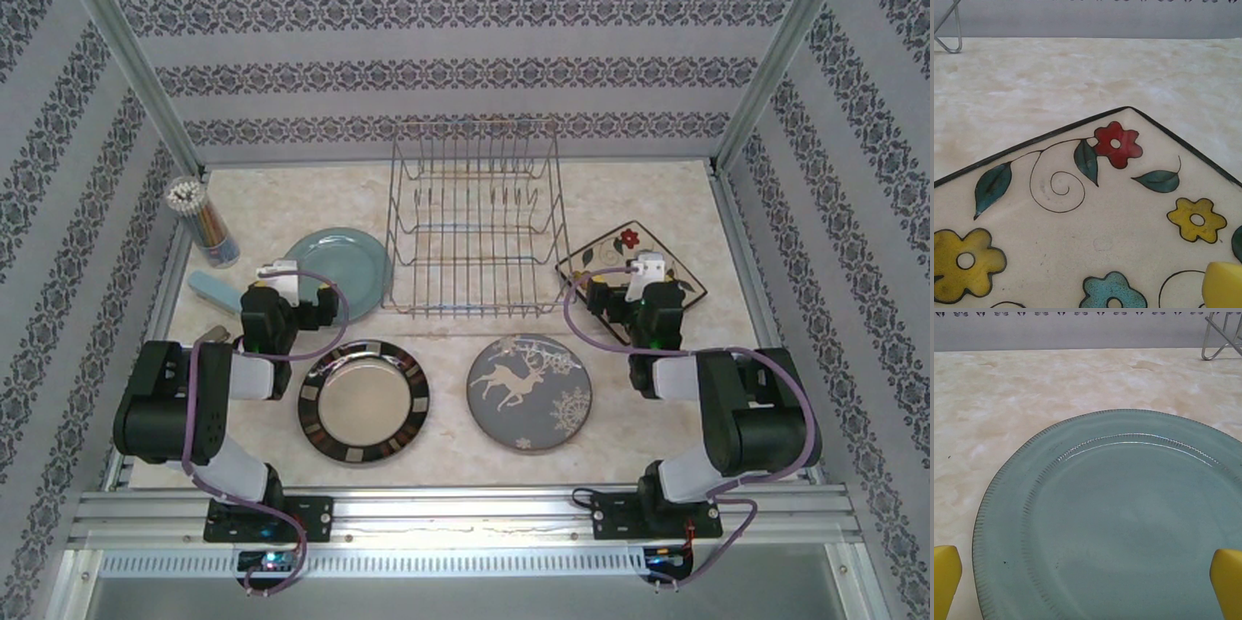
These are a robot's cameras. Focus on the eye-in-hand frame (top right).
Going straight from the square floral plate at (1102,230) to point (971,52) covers 29cm.
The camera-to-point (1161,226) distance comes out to 20cm.
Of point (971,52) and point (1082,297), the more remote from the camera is point (971,52).
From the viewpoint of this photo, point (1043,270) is 17cm away.
